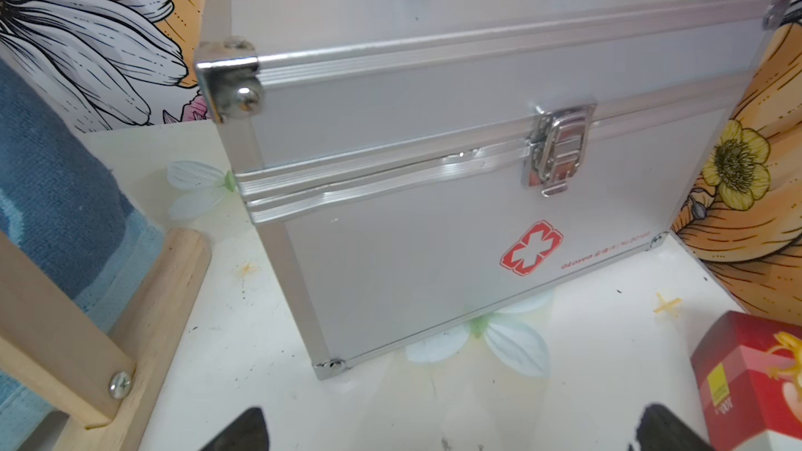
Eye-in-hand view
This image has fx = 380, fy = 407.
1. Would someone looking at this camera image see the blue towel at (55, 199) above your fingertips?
yes
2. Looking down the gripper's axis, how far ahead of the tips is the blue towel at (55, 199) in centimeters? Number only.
9.3
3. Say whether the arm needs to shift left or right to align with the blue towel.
left
